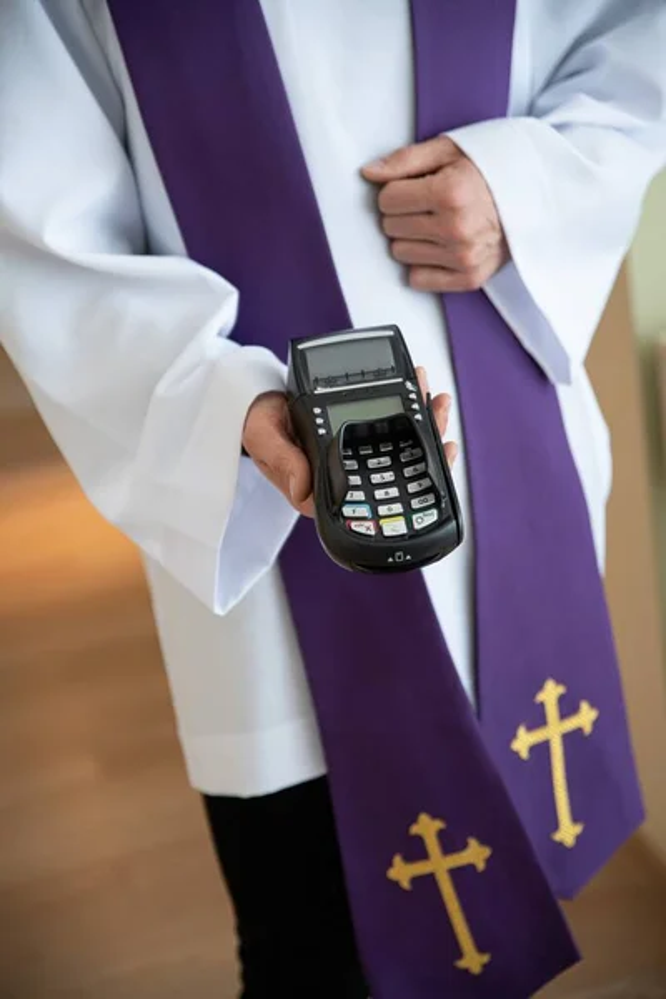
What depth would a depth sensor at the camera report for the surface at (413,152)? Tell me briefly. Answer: About 1.93 m.
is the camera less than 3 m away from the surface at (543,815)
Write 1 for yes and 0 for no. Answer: 1
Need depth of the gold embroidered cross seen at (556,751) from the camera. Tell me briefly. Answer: Somewhere near 2.12 m.
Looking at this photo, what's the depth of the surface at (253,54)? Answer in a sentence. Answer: I'd estimate 1.90 m.
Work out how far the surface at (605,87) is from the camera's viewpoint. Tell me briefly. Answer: Looks like 2.05 m.
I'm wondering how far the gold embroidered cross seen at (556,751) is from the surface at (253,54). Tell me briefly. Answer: Estimated: 0.79 m.
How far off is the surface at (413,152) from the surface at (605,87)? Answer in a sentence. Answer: It comes to 0.25 m.
